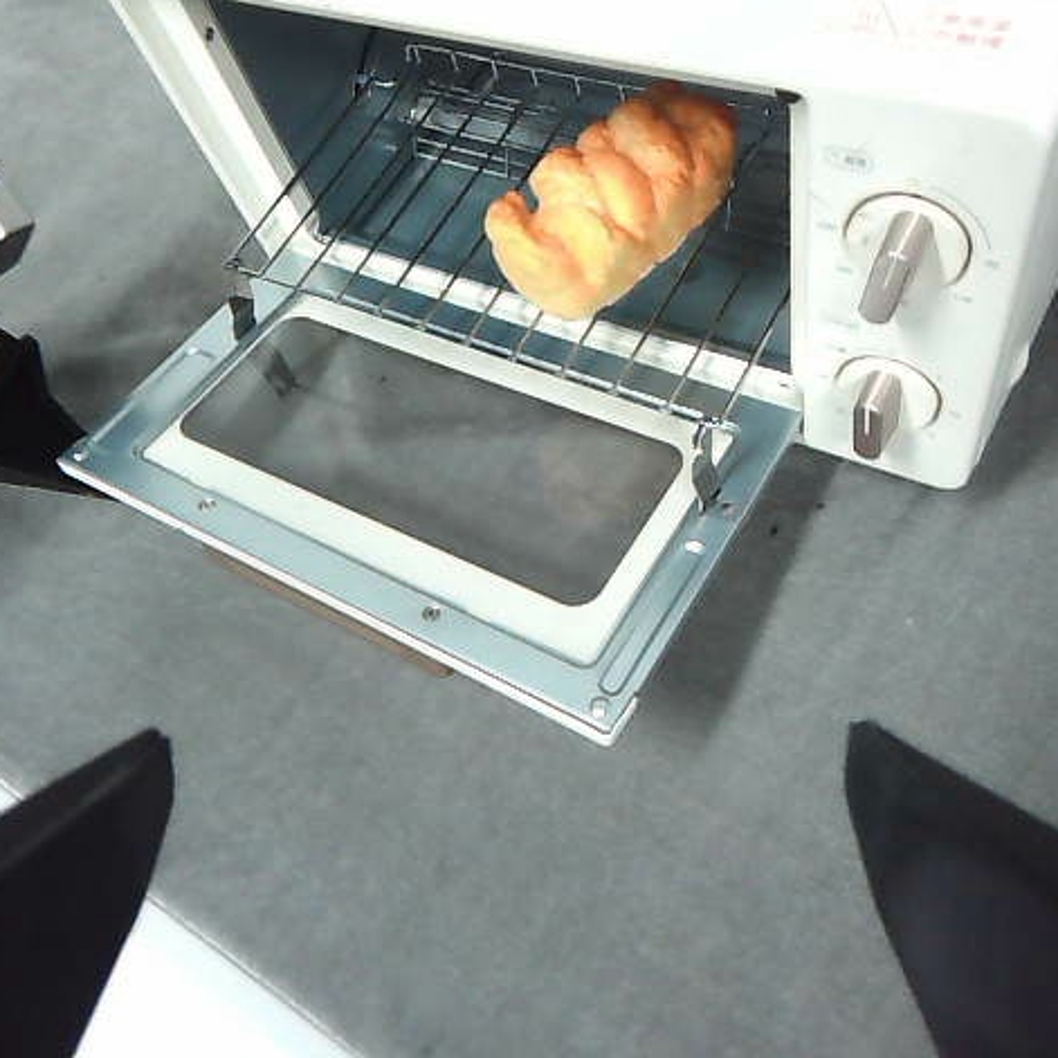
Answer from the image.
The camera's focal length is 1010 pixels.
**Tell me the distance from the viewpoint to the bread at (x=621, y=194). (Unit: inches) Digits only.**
14.6

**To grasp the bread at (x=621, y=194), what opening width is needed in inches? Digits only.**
2.1

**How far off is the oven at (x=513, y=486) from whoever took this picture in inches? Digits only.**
18.9

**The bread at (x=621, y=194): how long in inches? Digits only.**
4.2

